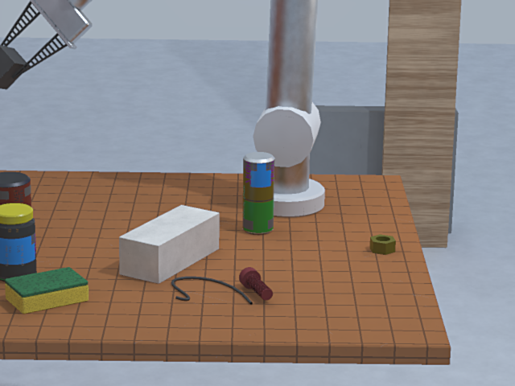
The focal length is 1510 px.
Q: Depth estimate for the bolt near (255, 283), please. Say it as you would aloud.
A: Eight feet
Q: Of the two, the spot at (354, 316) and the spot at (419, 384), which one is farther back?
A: The spot at (419, 384)
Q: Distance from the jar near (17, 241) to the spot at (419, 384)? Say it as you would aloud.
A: Five feet
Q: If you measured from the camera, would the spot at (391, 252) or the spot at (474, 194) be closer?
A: The spot at (391, 252)
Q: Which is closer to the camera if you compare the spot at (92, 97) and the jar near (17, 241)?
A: The jar near (17, 241)
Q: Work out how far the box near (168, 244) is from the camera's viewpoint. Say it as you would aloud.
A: Eight feet
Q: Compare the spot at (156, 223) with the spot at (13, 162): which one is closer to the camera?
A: The spot at (156, 223)
